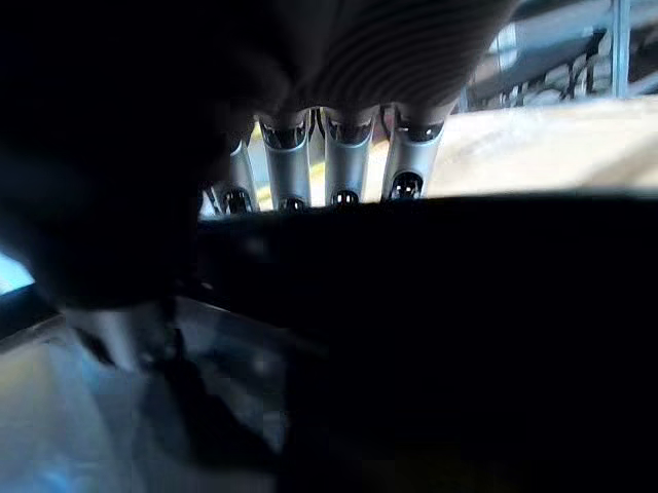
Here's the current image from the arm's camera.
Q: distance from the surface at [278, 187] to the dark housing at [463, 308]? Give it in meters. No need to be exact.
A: 0.08 m
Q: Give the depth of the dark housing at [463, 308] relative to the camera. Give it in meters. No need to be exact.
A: 0.08 m
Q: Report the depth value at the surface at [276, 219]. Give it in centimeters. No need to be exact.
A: 9 cm
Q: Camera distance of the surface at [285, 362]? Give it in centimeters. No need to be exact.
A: 9 cm
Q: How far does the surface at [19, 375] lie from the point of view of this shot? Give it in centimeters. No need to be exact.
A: 13 cm
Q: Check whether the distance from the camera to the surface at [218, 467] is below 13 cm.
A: yes
